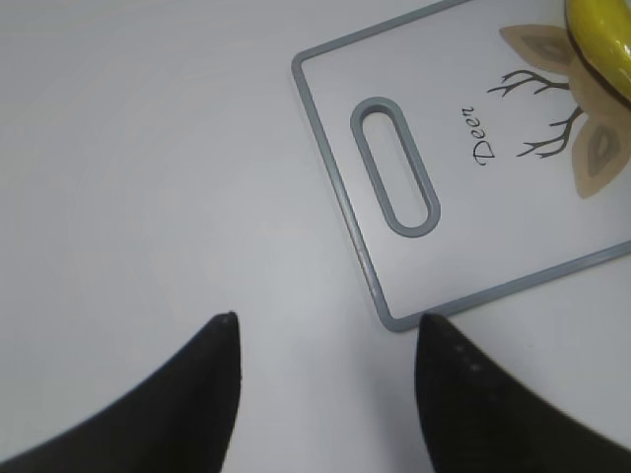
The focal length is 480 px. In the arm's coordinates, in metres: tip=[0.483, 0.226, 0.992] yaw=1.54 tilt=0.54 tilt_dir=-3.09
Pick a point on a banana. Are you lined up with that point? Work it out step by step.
Banana: pixel (598, 24)
Where the gripper would land: (338, 325)
Offset right in the picture ≈ 0.178 m
Offset up in the picture ≈ 0.204 m
Picture right, in the arm's axes = (cos(yaw), sin(yaw)) = (cos(1.54), sin(1.54)) = (0.031, 1.000)
Picture up, in the arm's axes = (-sin(yaw), cos(yaw)) = (-1.000, 0.031)
Move = offset right · picture right + offset up · picture up = 0.178 · (0.031, 1.000) + 0.204 · (-1.000, 0.031) = (-0.198, 0.184) m
Target = tip + move = (0.483, 0.226) + (-0.198, 0.184) = (0.285, 0.410) m
Length of the move = √((-0.198)² + 0.184²) = 0.270 m
Lined up (within 0.02 m)? 0.270 ≥ 0.02, so no
